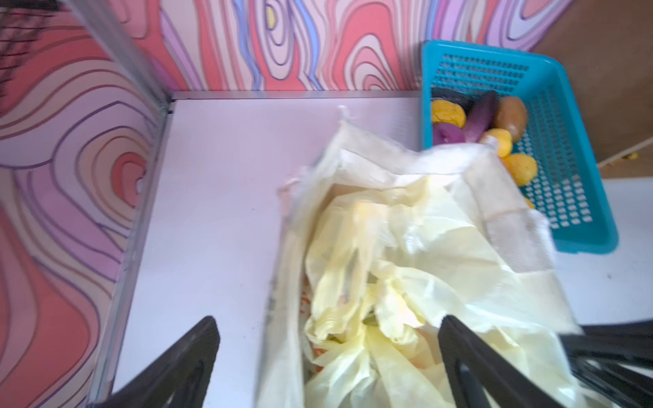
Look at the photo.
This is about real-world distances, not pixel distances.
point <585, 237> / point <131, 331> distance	676 millimetres
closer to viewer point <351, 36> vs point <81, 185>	Point <81, 185>
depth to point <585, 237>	331 millimetres
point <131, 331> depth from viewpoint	335 millimetres
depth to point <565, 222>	362 millimetres
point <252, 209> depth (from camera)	409 millimetres
